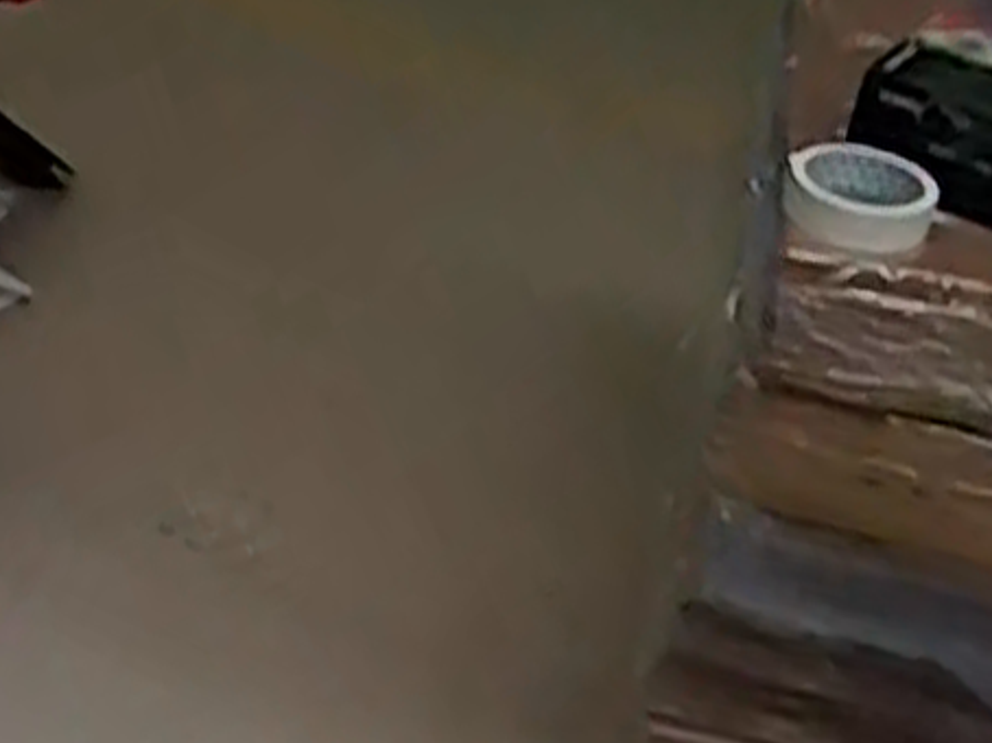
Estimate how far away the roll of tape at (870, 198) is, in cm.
116.6
